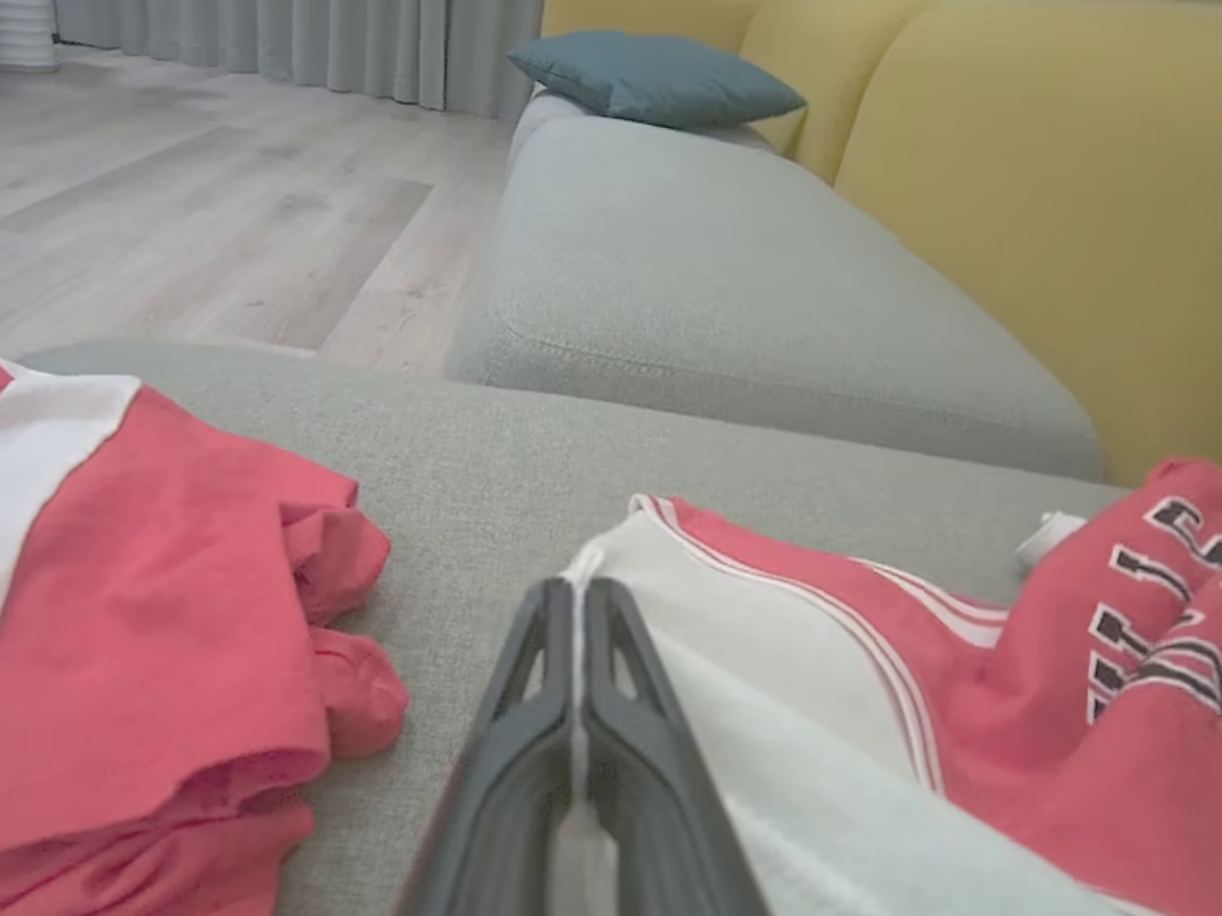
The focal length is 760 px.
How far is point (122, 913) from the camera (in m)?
0.15
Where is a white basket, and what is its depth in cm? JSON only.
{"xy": [30, 31], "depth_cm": 249.8}
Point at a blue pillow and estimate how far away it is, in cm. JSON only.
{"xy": [654, 78], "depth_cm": 146.6}
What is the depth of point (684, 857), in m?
0.07
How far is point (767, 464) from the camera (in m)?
0.39
